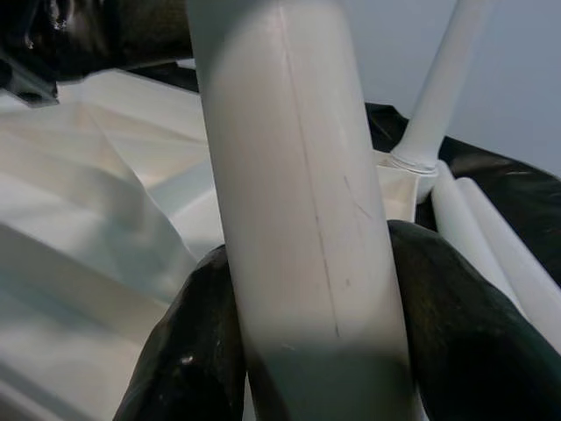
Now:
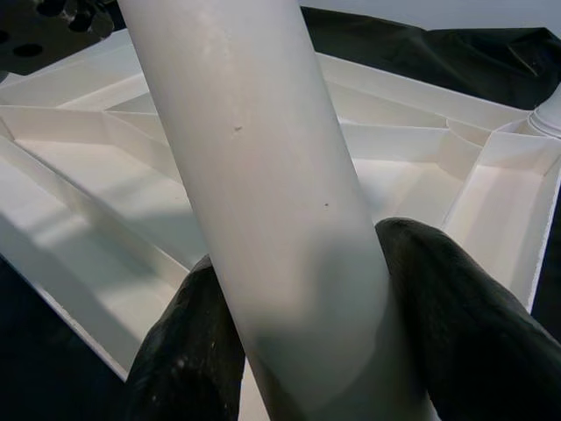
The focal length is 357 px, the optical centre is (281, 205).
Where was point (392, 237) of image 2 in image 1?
on the gripper
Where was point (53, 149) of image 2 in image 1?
out of view
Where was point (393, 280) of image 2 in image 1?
on the gripper
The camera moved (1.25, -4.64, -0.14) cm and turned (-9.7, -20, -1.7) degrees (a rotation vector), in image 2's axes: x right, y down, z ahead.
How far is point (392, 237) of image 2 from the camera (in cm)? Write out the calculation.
Match in image 1: it moves with the camera, so can't triangulate
Estimated depth ≈ 7.9 cm
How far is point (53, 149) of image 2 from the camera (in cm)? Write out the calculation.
Match in image 1: out of view, so can't triangulate
Estimated depth ≈ 26.0 cm
